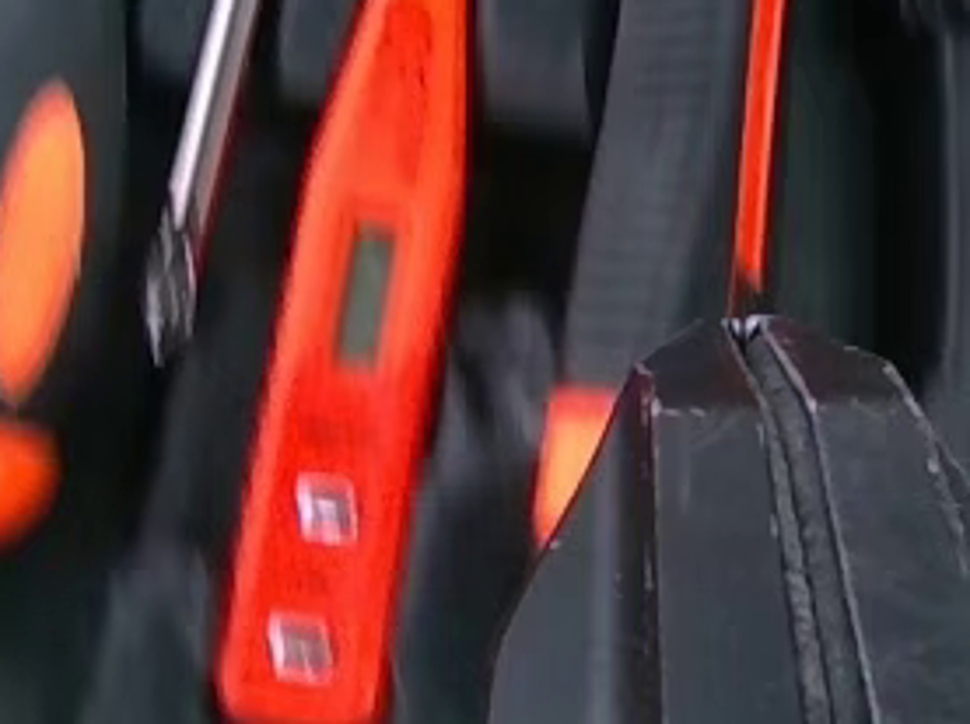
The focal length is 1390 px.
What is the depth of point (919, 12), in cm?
16.9
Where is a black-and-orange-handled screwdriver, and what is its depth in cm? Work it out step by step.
Position in the image: (677, 229)
Edges: (620, 11), (782, 39)
Apparent span = √((782 - 620)² + (39 - 11)²) = 164 px
Actual span ≈ 1.9 cm
Depth = focal length · actual span / apparent span = 1390 · 1.9 / 164 = 16.1 cm
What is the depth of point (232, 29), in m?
0.156
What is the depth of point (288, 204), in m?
0.155
